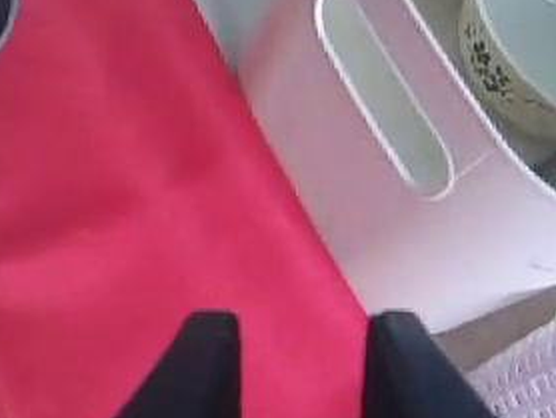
**Work out whether point (51, 329) or point (501, 77) is the more distant one.**
point (501, 77)

**quick q: point (35, 311) under 7 in from the cam?**
No

**Distance of point (51, 329) relative to point (549, 281), in inches?**
6.8

**From where this photo was taken, how far away is point (549, 281), in inches?**
13.1

**distance camera point (41, 189)
Use inches.**
14.6

**i need the depth for point (17, 179)
Use inches.**
14.5

